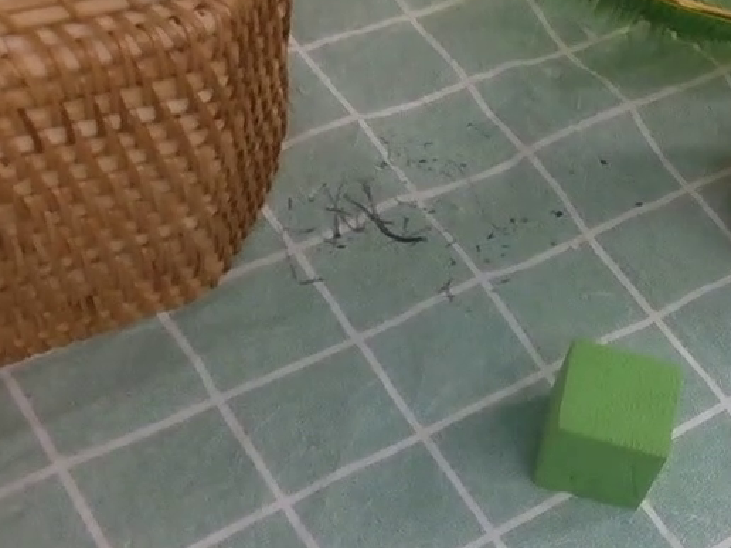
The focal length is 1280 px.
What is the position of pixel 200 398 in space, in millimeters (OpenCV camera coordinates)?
(-50, 39, 406)

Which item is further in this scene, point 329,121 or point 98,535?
point 329,121

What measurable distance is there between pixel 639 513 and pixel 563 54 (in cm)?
21.4

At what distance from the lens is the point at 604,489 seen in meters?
0.391

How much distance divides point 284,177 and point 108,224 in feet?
0.369

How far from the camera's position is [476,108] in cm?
50.4

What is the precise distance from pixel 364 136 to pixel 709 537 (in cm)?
19.6

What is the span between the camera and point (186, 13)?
333 millimetres

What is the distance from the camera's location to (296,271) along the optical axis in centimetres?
44.3

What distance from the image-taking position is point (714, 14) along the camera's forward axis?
0.495 metres

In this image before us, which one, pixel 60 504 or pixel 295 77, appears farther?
pixel 295 77

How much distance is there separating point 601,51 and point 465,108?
72 millimetres

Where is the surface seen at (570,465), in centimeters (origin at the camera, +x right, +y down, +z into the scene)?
(6.2, 5.8, 38.4)

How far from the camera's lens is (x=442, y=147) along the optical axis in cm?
48.9

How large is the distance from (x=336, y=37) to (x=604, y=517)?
227 millimetres

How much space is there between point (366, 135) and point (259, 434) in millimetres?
137

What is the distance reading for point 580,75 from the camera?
523 mm

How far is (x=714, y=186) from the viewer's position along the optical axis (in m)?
0.493

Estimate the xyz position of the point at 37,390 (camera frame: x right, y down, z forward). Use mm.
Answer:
(-97, 35, 401)

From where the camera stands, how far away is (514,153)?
0.491 m

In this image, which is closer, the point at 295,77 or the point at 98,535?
the point at 98,535
